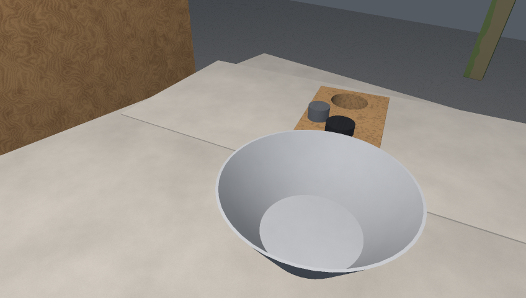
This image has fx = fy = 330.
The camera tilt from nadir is 55°.
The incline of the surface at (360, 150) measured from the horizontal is 60°.
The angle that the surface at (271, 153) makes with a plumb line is 30°.
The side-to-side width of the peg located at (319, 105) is 0.025 meters.
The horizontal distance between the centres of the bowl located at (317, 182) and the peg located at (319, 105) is 0.159 meters.
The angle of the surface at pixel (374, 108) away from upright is 90°.
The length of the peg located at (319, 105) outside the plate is 0.016 meters.
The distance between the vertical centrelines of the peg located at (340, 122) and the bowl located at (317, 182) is 0.134 meters.
